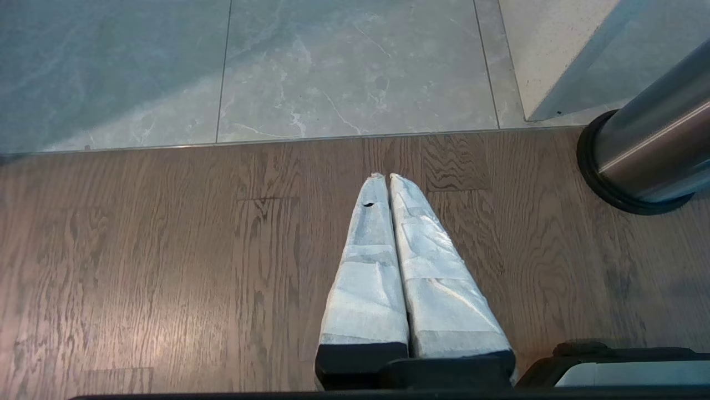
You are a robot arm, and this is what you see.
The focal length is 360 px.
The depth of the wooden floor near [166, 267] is 70.6 cm.
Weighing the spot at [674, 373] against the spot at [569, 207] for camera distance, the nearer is the spot at [674, 373].
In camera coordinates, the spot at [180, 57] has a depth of 87.2 cm.
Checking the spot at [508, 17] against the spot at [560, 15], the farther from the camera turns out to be the spot at [508, 17].
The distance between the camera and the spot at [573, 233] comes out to 70.7 cm.
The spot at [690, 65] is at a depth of 51.3 cm.
